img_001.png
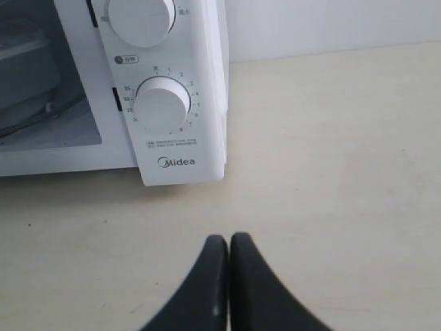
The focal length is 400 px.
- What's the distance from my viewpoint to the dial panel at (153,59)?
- ~305 mm
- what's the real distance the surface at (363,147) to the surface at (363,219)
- ~109 mm
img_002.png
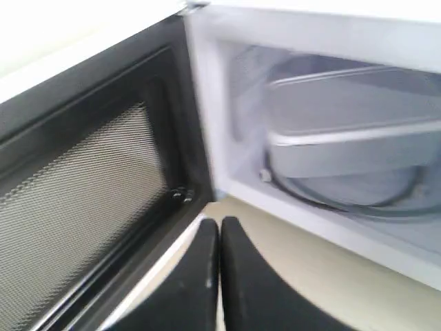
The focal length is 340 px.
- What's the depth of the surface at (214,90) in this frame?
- ~358 mm
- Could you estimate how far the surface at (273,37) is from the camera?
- ~268 mm
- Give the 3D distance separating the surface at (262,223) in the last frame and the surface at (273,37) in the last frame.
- ~241 mm
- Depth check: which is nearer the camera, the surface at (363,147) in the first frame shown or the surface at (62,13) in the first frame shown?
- the surface at (62,13) in the first frame shown
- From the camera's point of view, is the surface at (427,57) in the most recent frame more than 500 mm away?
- no
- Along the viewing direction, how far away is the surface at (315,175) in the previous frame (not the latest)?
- ~403 mm
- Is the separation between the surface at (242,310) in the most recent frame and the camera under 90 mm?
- yes
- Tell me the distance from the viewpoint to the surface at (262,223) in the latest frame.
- ~427 mm
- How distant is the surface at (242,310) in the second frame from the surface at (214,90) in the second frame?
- ~309 mm
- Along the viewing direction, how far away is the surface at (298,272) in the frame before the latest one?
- ~313 mm
